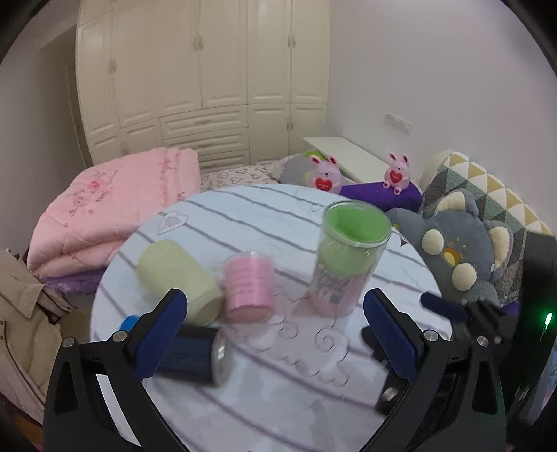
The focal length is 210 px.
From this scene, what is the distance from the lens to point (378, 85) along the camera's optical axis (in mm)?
1126

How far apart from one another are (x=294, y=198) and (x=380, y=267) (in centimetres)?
23.4

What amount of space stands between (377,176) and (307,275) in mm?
1067

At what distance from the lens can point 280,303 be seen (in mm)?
266

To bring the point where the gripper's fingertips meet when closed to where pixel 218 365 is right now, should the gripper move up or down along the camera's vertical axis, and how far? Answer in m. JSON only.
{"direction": "down", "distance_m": 0.083}

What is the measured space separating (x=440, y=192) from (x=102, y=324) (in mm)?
1123

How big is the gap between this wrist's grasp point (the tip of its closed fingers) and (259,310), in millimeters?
107

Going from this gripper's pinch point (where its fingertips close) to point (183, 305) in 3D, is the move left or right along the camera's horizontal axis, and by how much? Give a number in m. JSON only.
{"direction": "left", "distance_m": 0.049}

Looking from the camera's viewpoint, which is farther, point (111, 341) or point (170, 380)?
point (170, 380)

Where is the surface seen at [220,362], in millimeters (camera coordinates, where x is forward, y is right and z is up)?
(158, -47, -117)

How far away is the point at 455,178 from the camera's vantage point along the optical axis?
2.135ft

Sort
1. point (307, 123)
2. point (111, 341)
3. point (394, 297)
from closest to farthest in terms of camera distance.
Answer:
point (111, 341), point (394, 297), point (307, 123)

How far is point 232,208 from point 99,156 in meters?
2.005

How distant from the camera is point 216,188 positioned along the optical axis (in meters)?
1.366

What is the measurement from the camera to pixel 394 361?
6.8cm

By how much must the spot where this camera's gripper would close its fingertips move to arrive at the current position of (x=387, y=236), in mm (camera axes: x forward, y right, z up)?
(41, 101, 28)

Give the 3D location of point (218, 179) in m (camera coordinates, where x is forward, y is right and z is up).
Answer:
(1.461, -0.388, 0.351)

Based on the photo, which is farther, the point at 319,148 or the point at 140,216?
the point at 319,148

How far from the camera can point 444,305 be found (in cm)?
14.5

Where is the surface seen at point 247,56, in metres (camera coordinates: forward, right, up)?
(1.381, -0.221, 1.473)

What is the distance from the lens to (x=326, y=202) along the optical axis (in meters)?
0.446

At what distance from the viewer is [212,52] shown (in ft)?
4.196

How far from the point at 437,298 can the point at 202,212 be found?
412 millimetres

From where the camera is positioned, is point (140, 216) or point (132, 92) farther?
point (132, 92)

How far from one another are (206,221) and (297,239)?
172 millimetres

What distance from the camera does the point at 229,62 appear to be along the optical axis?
138.0cm

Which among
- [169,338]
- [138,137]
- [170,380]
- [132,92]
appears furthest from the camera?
[138,137]
